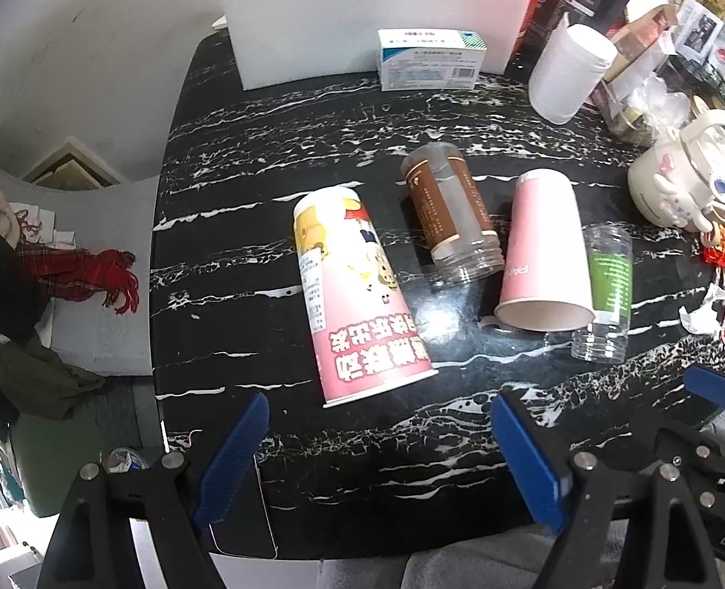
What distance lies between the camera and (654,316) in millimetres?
278

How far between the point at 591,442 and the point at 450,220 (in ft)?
0.90

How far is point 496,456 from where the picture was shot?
263 millimetres

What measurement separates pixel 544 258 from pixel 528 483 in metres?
0.19

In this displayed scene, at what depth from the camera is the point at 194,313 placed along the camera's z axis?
0.993 ft

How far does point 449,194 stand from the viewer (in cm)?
25.1

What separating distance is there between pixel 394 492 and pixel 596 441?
0.22 m

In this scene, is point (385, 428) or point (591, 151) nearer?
point (385, 428)

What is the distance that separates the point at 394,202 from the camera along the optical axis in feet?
1.03

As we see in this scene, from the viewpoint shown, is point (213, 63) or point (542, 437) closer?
point (542, 437)

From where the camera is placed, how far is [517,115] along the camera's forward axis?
1.099ft

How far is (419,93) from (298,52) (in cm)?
16.0

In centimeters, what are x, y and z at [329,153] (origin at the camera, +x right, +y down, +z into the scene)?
(-3.7, -15.2, 33.0)

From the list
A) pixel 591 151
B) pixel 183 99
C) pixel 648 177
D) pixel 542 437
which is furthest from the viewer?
pixel 183 99

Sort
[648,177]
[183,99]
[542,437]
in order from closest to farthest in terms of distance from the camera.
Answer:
1. [542,437]
2. [648,177]
3. [183,99]

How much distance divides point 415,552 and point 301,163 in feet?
1.39

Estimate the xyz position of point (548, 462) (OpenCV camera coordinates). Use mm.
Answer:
(50, 46, 69)

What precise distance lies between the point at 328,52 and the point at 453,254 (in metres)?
0.30

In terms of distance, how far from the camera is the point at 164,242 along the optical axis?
1.051 feet

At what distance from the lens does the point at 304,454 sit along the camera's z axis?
0.27m

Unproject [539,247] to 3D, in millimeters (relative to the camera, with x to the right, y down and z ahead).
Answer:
(139, -38, 230)

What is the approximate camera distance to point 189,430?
11.04 inches

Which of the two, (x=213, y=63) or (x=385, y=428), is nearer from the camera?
(x=385, y=428)
